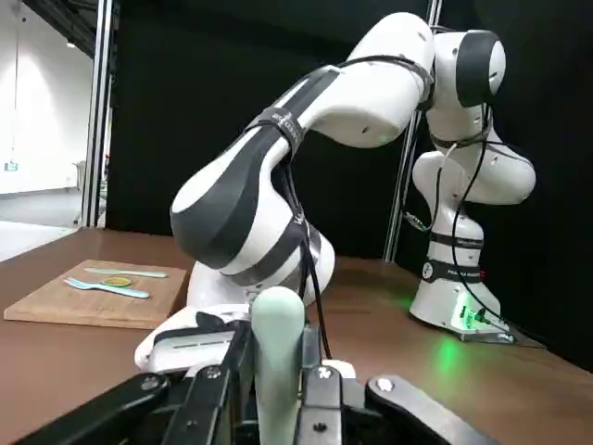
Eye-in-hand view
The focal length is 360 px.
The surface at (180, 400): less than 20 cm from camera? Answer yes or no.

Yes

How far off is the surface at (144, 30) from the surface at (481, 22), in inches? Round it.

43 in

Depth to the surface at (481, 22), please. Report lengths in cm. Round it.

109 cm

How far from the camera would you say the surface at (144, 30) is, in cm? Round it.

121 cm

